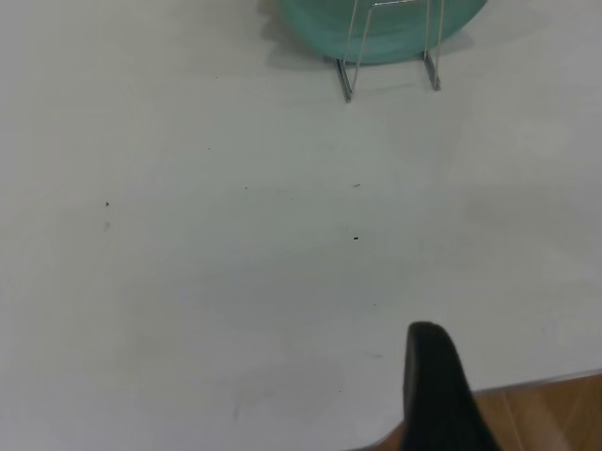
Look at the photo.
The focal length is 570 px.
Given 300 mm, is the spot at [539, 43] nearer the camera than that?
no
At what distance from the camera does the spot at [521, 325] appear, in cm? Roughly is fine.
44 cm from the camera.
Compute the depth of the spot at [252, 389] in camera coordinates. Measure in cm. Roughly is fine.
Around 42 cm.
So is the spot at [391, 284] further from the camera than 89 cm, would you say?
no
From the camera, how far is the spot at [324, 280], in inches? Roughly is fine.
Approximately 18 in.
